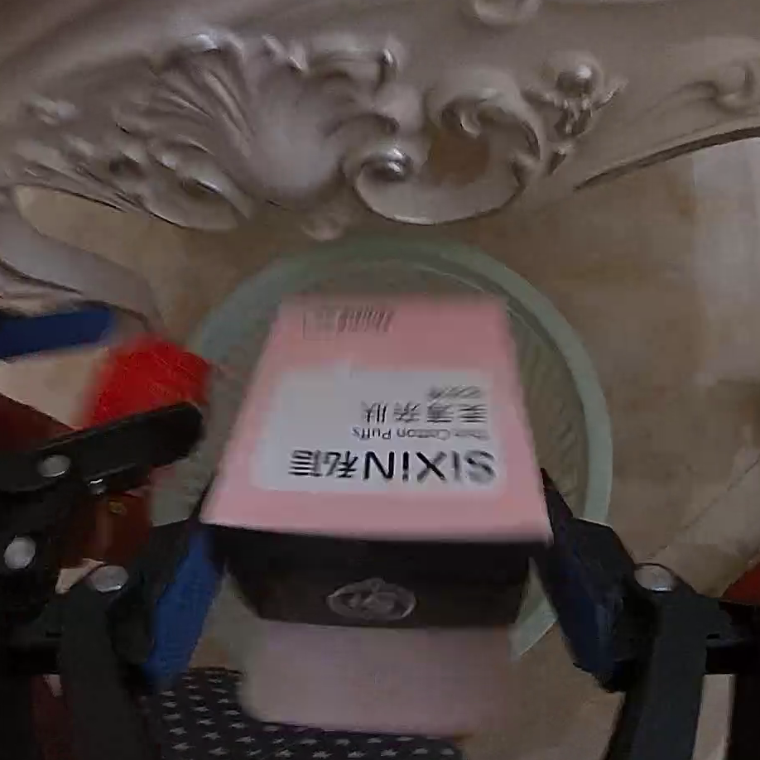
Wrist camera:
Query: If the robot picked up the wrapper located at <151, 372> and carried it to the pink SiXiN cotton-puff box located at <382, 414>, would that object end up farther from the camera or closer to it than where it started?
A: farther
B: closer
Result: B
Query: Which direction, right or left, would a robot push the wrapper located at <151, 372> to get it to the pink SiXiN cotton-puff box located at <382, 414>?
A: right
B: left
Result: A
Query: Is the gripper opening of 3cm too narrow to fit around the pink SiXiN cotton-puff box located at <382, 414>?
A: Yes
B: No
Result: A
